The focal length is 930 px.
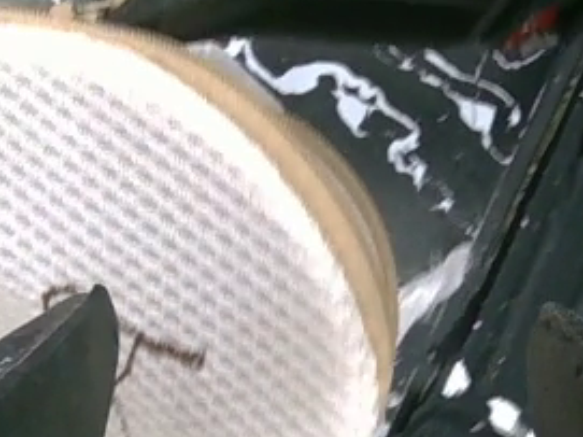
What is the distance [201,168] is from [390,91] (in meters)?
0.24

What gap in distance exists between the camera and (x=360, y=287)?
0.614 ft

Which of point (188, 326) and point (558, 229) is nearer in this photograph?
point (188, 326)

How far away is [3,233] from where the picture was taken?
0.20 m

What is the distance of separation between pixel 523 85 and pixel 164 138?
29.3 centimetres

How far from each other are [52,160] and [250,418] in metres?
0.07

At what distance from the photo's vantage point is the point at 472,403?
41.5 cm

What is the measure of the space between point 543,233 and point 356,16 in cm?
26.6

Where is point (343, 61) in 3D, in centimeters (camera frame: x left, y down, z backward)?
(-2.3, -6.9, -40.8)

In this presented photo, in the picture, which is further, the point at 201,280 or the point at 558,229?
the point at 558,229

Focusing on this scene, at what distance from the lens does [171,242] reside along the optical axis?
18.8 cm

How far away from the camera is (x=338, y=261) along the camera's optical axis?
185 millimetres

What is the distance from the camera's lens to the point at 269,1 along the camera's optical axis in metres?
0.18

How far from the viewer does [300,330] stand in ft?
0.62

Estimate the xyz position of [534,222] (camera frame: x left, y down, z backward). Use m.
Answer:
(-0.114, 0.002, -0.433)

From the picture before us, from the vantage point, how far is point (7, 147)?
0.619 ft

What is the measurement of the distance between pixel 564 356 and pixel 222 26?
0.343 ft

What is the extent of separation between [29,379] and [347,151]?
305 millimetres

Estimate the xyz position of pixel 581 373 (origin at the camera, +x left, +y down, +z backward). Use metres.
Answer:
(-0.035, 0.019, -0.111)

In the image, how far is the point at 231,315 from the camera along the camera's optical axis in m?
0.19
